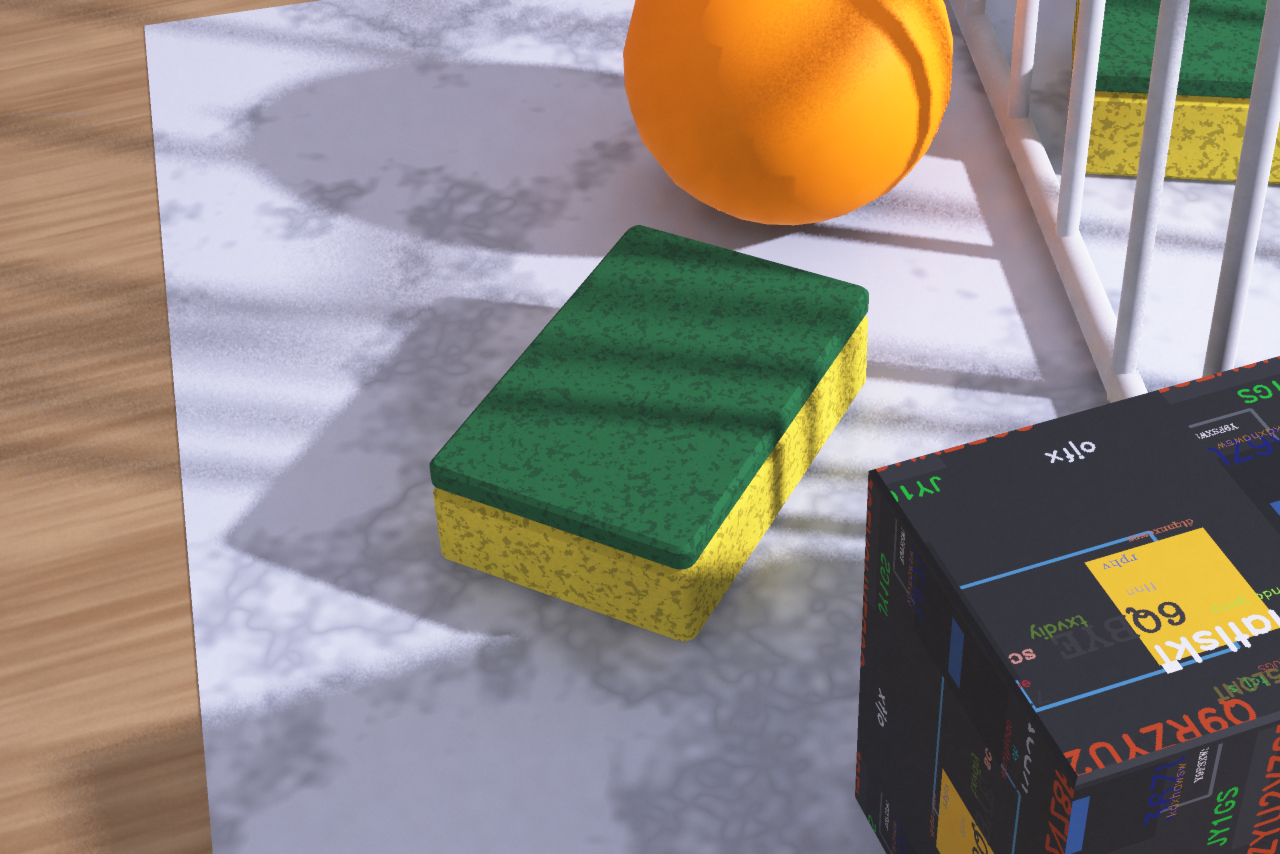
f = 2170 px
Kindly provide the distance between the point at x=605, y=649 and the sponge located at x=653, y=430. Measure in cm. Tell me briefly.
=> Going straight from the point at x=605, y=649 to the sponge located at x=653, y=430 covers 4.3 centimetres.
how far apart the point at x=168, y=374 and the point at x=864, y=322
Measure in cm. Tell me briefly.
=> The point at x=168, y=374 and the point at x=864, y=322 are 15.4 centimetres apart.
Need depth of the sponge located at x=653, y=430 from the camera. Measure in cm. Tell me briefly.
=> The distance between the lens and the sponge located at x=653, y=430 is 42.0 centimetres.
